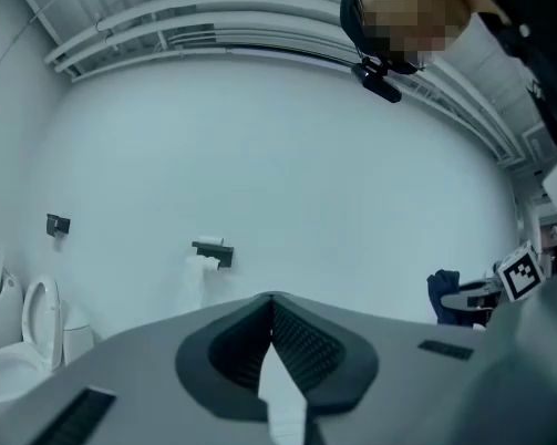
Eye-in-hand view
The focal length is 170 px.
Taking 50 cm as the threshold, is the spot at x=337, y=83 beyond it from the camera? (Y/N)
Y
Taking 70 cm as the threshold, is the spot at x=286, y=120 beyond it from the camera? (Y/N)
Y
Taking 50 cm as the threshold, is the spot at x=411, y=127 beyond it from the camera? (Y/N)
Y
Taking 110 cm as the threshold, is the spot at x=371, y=303 beyond it from the camera? (Y/N)
N
Taking 140 cm as the threshold, is the spot at x=306, y=166 beyond it from the camera? (Y/N)
N
Taking 50 cm as the threshold, is the spot at x=362, y=273 beyond it from the camera? (Y/N)
Y
